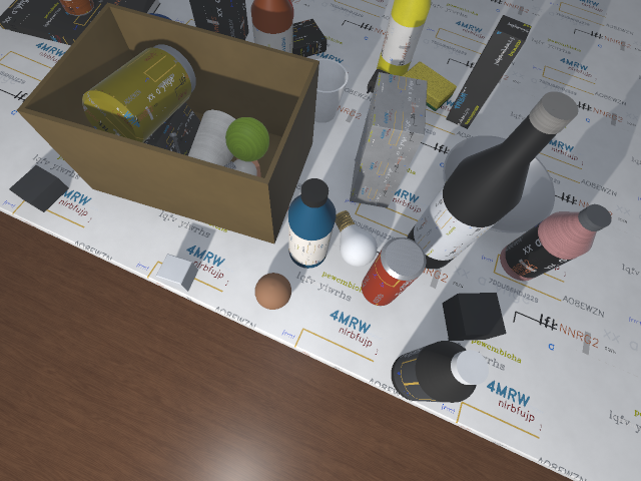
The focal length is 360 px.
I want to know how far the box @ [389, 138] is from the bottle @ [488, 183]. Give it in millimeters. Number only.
132
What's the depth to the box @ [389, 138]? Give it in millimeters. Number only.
438
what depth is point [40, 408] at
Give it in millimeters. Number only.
1252
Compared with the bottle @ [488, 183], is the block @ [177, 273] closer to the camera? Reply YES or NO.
NO
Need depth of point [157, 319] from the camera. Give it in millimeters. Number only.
1399
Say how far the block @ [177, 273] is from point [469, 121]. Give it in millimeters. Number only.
555
